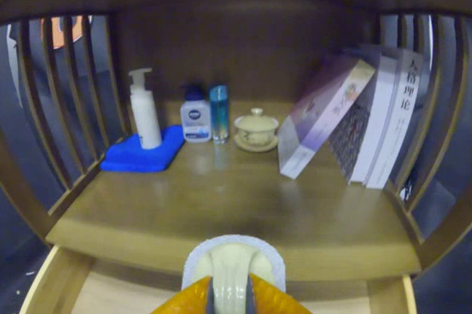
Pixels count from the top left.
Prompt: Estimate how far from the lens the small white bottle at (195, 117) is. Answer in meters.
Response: ~0.439 m

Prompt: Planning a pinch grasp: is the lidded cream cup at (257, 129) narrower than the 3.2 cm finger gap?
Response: No

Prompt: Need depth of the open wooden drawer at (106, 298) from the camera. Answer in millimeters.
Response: ~305 mm

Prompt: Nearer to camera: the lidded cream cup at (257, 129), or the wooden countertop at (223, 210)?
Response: The wooden countertop

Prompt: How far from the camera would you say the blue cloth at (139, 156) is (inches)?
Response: ~15.6 in

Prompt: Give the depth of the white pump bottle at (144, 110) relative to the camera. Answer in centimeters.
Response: ~39.6 cm

